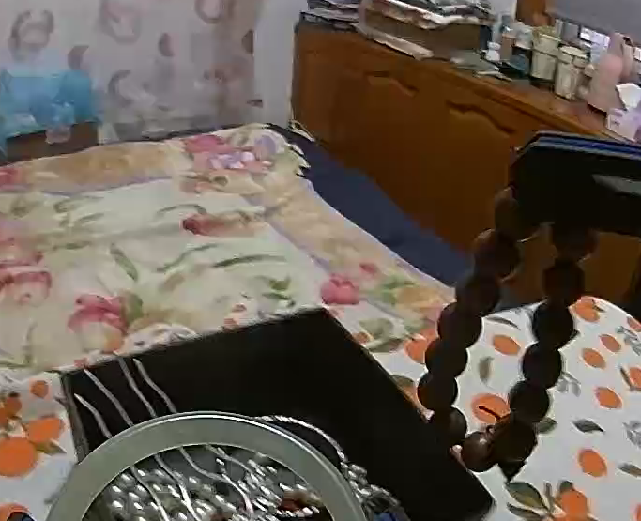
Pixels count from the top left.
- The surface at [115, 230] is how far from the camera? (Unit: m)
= 1.021
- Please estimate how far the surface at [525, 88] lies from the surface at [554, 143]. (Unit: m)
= 1.619
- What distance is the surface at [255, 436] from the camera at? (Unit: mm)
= 128
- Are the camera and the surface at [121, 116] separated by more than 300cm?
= no
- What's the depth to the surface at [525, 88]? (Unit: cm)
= 157.5
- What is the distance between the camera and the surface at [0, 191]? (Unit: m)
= 1.105
